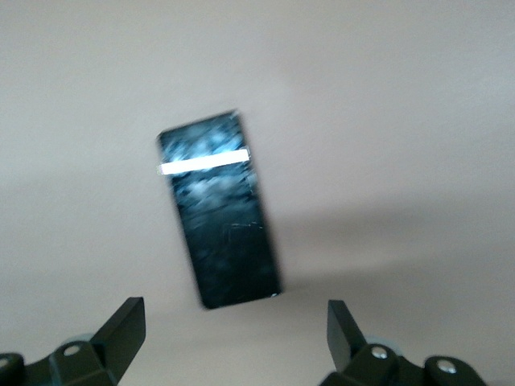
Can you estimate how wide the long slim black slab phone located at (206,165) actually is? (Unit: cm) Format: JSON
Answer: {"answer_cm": 7.0}
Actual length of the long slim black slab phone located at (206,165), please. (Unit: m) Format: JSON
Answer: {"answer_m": 0.161}
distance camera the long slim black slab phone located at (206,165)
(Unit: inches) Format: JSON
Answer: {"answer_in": 10.5}
